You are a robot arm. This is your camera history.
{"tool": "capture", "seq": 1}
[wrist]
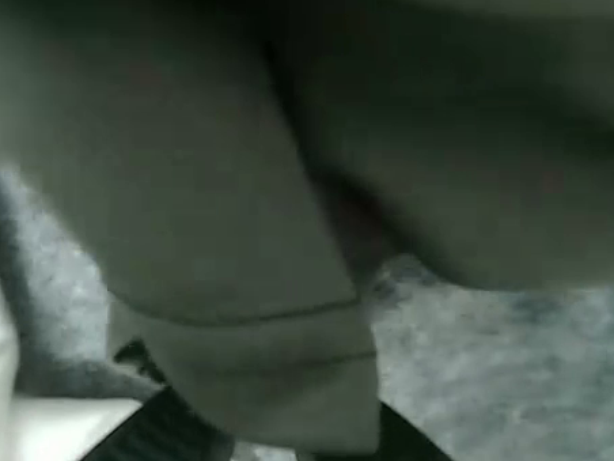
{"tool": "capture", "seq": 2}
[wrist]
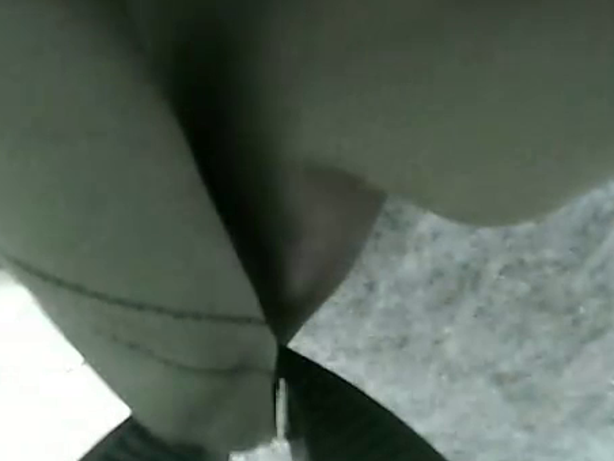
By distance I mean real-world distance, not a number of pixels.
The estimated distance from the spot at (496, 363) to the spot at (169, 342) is 7.5 cm.
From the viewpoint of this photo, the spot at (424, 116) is 10.3 cm away.
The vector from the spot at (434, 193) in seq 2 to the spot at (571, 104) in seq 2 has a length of 2.5 cm.
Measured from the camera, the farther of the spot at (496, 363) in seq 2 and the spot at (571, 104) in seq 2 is the spot at (496, 363) in seq 2.
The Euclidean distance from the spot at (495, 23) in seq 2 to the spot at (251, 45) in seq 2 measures 3.8 cm.
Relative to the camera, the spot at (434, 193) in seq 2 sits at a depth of 10.9 cm.
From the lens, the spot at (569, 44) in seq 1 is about 10.1 cm away.
